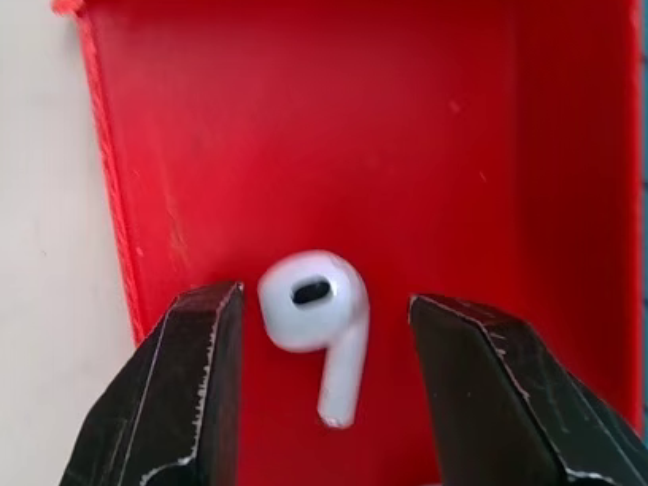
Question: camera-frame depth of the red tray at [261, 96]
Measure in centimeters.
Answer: I'd estimate 10.4 cm.

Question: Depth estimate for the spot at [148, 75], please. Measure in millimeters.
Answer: Maybe 100 mm.

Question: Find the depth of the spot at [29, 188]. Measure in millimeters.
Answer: Maybe 103 mm.

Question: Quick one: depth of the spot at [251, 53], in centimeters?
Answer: About 10.2 cm from the camera.

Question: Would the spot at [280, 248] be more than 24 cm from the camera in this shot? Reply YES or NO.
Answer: NO

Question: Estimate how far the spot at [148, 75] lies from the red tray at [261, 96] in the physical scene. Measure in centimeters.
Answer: Estimated: 1.8 cm.

